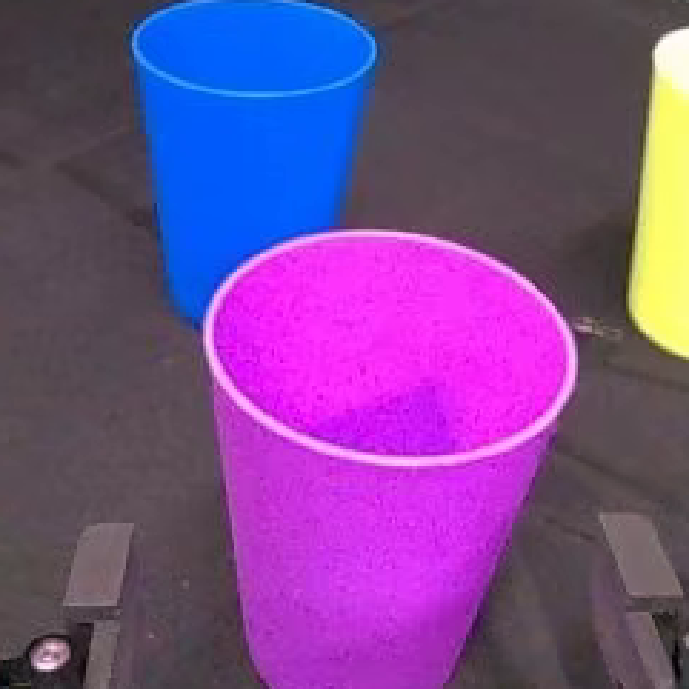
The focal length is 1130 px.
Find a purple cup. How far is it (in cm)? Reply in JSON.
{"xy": [393, 373], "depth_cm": 23.5}
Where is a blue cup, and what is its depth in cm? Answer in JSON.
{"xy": [247, 172], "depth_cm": 28.1}
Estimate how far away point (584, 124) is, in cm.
44.4
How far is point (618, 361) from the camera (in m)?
0.318
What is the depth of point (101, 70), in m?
0.459
